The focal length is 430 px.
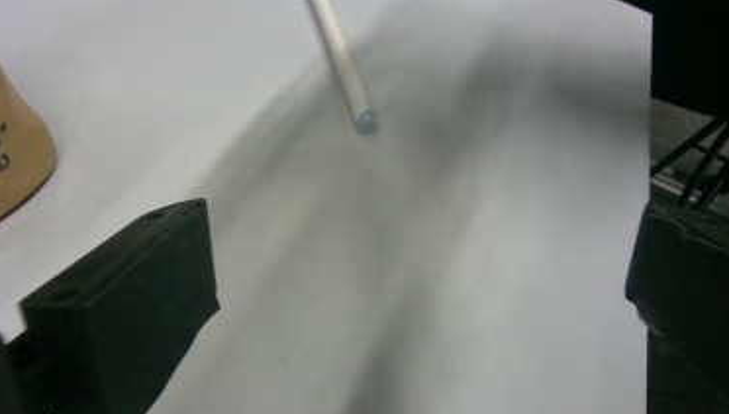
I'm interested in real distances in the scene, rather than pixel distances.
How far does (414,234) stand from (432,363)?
6.3 cm

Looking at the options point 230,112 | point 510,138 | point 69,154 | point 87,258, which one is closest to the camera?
point 87,258

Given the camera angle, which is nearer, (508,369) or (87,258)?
(87,258)

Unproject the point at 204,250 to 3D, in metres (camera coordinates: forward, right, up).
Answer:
(0.085, -0.031, -0.009)

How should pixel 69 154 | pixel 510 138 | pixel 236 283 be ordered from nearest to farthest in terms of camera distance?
1. pixel 236 283
2. pixel 69 154
3. pixel 510 138

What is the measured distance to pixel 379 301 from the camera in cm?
19.0

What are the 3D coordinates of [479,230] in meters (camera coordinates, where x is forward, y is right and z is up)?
(0.220, 0.060, -0.012)

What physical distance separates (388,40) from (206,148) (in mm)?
157

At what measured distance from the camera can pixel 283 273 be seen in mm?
191

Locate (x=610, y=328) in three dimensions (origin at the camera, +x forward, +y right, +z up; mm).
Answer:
(197, 117, -58)

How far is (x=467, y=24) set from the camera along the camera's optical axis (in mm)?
334

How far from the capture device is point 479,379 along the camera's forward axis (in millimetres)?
175

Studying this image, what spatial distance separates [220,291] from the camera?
0.601ft

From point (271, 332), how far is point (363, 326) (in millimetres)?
38

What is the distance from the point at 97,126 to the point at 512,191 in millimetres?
226

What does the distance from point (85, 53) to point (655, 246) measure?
300 mm

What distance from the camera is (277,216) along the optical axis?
208 mm

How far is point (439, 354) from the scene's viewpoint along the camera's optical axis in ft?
0.590

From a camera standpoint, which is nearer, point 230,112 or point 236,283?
point 236,283

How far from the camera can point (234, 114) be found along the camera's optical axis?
0.243m

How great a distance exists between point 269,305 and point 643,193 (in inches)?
9.02

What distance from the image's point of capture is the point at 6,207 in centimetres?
18.4

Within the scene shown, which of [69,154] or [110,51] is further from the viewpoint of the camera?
[110,51]
